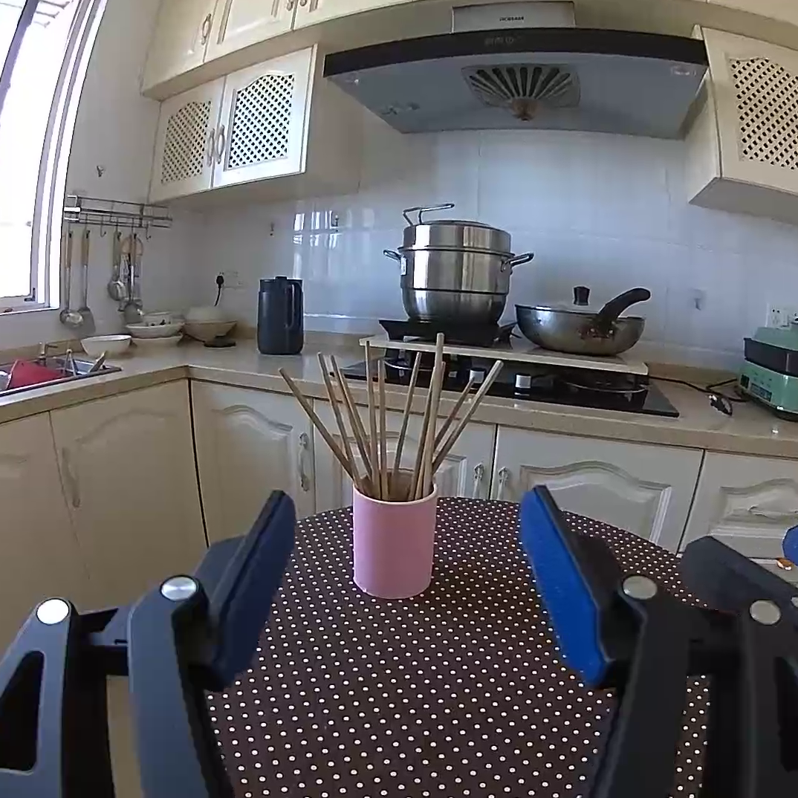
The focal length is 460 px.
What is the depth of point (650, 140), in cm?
110.7
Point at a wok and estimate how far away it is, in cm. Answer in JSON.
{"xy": [581, 327], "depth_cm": 90.9}
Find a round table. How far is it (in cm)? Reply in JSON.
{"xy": [403, 717], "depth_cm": 27.1}
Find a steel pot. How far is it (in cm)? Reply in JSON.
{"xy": [455, 271], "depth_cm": 103.6}
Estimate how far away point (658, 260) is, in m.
1.172
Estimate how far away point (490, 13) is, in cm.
86.5
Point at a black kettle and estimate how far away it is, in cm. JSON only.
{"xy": [280, 327], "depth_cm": 131.6}
